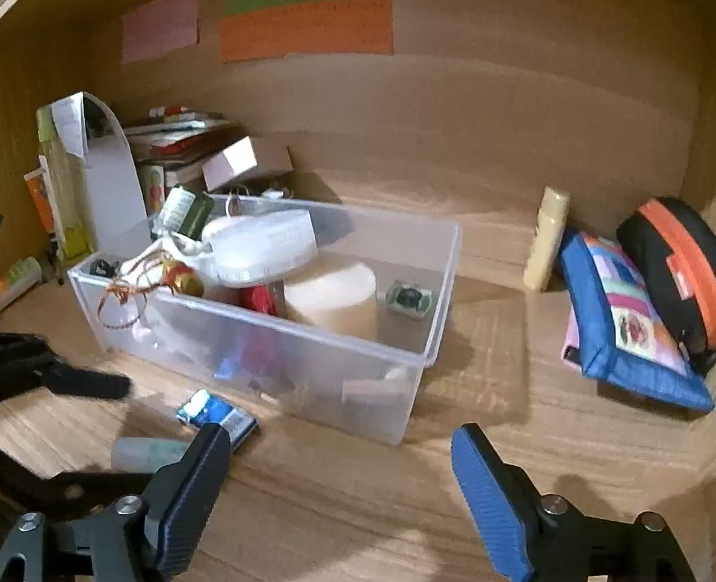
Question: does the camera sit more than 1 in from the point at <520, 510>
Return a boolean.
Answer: True

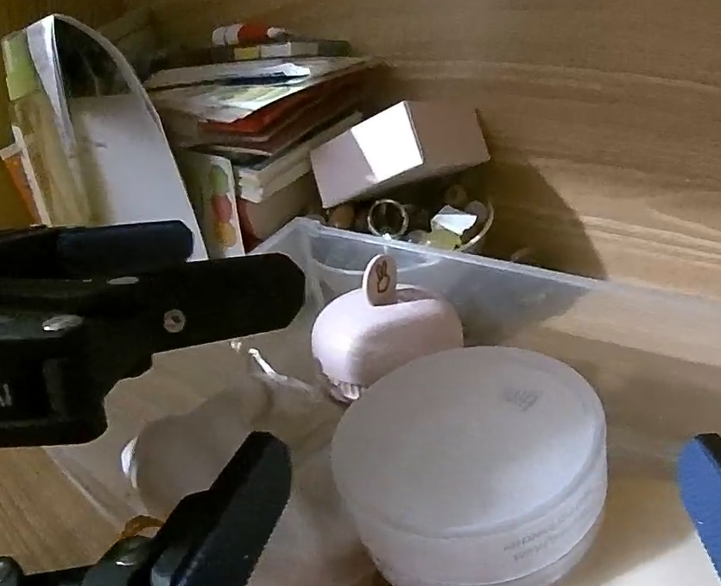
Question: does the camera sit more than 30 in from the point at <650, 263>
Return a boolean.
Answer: False

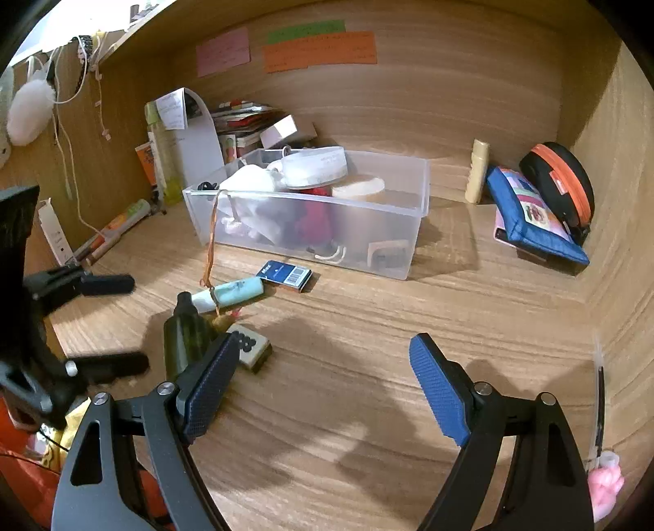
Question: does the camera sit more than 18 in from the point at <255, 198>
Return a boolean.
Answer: False

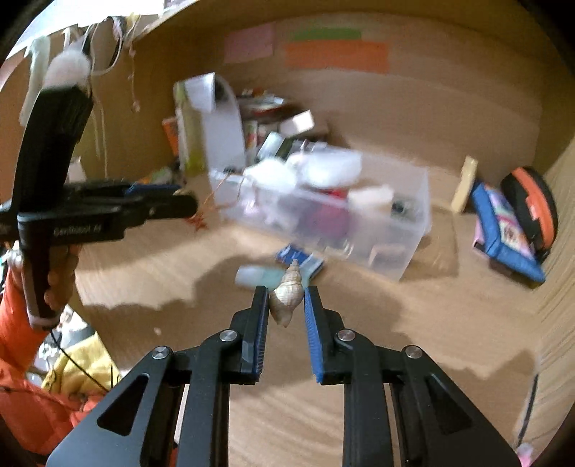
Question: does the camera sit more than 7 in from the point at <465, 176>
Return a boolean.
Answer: True

